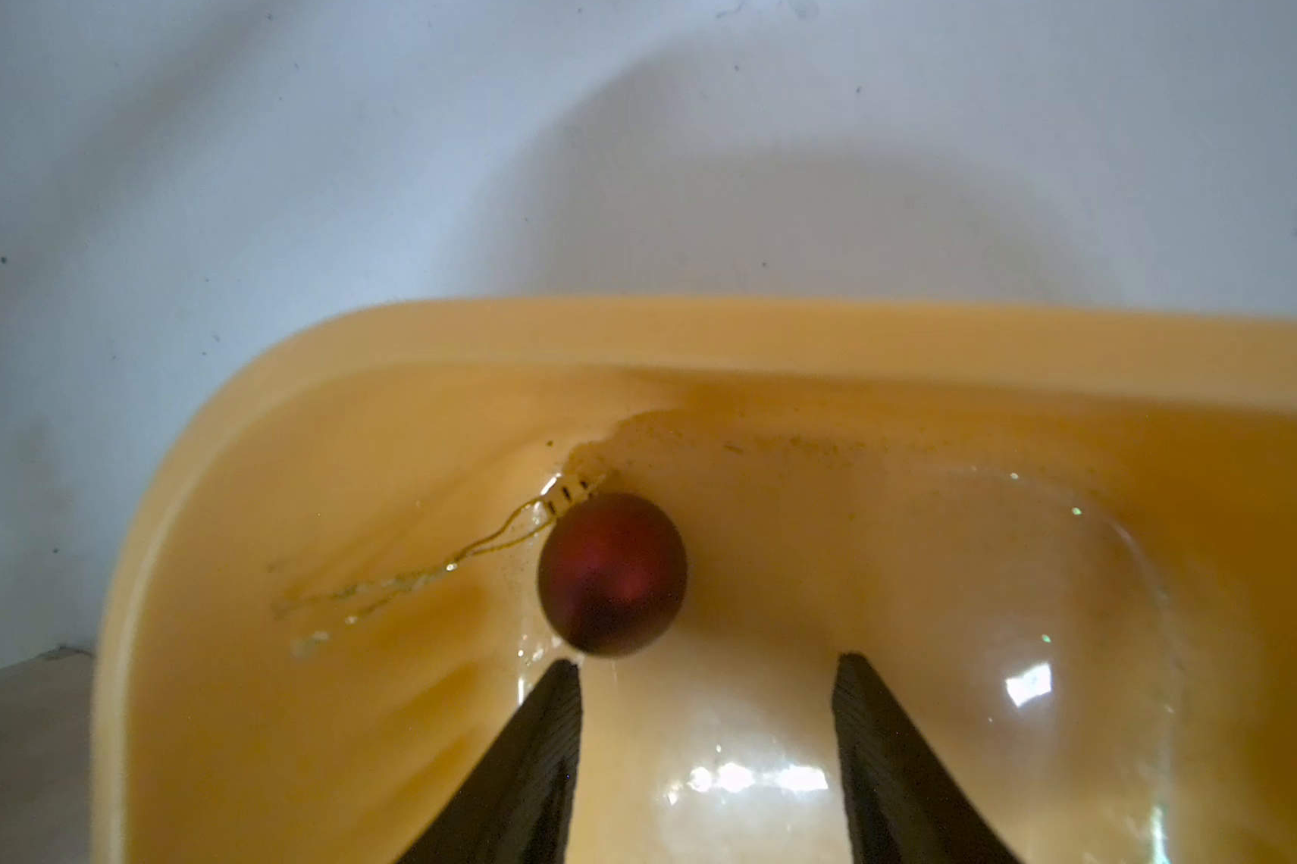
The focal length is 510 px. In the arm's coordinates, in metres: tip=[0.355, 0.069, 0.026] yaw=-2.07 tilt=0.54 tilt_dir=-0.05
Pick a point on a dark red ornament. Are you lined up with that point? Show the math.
Dark red ornament: at (611, 562)
Spot straight below the gripper: (715, 655)
Gap right in the image ≈ -0.016 m
Gap up in the image ≈ 0.022 m
Image right, in the arm's axes = (cos(yaw), sin(yaw)) = (cos(-2.07), sin(-2.07)) = (-0.479, -0.878)
Image up, in the arm's axes = (-sin(yaw), cos(yaw)) = (0.878, -0.479)
Move = gap right × image right + gap up × image up = -0.016 × (-0.479, -0.878) + 0.022 × (0.878, -0.479) = (0.027, 0.004) m
New position = tip + move = (0.355, 0.069) + (0.027, 0.004) = (0.382, 0.073) m
Distance to move = √(0.027² + 0.004²) = 0.027 m
Lined up (within 0.02 m)? 0.027 ≥ 0.02, so no
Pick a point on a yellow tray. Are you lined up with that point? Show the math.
Yellow tray: at (1091, 514)
Spot straight below the gripper: (715, 655)
Gap right in the image ≈ 0.069 m
Gap up in the image ≈ 0.032 m
Image right, in the arm's axes = (cos(yaw), sin(yaw)) = (cos(-2.07), sin(-2.07)) = (-0.479, -0.878)
Image up, in the arm's axes = (-sin(yaw), cos(yaw)) = (0.878, -0.479)
Move = gap right × image right + gap up × image up = 0.069 × (-0.479, -0.878) + 0.032 × (0.878, -0.479) = (-0.005, -0.076) m
New position = tip + move = (0.355, 0.069) + (-0.005, -0.076) = (0.350, -0.007) m
Distance to move = √((-0.005)² + (-0.076)²) = 0.076 m
Lined up (within 0.02 m)? 0.076 ≥ 0.02, so no
